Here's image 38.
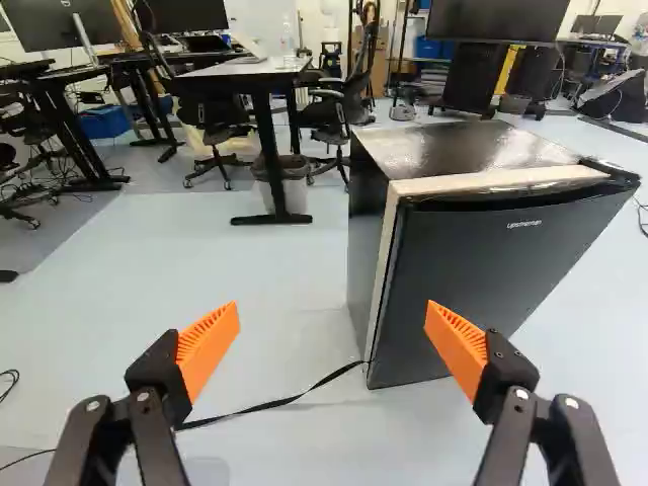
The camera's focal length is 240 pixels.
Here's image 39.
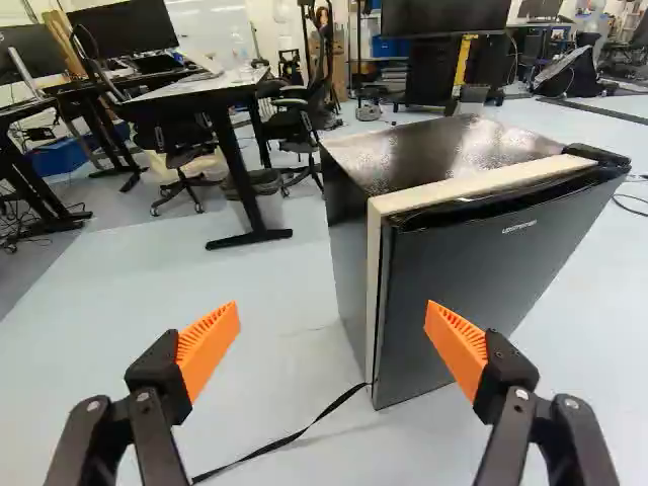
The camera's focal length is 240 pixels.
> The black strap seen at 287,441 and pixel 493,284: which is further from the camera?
black strap seen at 287,441
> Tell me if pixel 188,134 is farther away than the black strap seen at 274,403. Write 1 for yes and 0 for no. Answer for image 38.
1
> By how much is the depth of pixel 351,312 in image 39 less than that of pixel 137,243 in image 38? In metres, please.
0.76
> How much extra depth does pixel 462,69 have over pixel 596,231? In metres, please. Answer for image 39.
2.19
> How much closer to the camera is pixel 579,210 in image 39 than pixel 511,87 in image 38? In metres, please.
3.11
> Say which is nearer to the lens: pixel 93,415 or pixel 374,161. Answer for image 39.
pixel 93,415
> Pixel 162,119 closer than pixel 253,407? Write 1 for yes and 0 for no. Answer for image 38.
0
